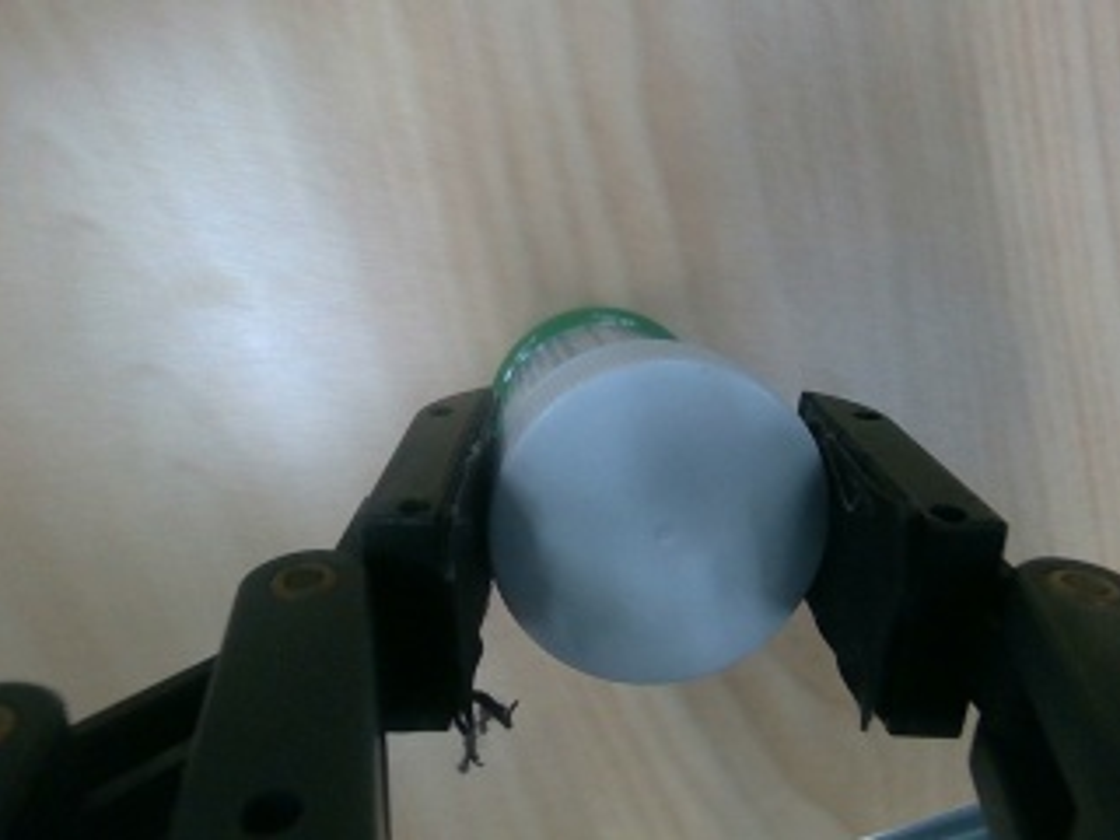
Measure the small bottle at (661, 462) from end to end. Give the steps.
Real size ≈ 4.2 cm
Endpoints: (648, 685), (669, 335)
Apparent size = √((669 − 648)² + (685 − 335)²) = 351 px
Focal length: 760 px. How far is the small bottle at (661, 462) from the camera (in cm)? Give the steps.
Distance from the camera = focal length × real size ÷ apparent size = 760 × 4.2 ÷ 351 = 9.1 cm
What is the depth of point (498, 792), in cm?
18.3
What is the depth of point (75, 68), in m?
0.134
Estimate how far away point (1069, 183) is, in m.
0.156
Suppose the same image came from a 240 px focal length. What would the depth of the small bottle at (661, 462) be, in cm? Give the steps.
Distance from the camera = focal length × real size ÷ apparent size = 240 × 4.2 ÷ 351 = 2.9 cm
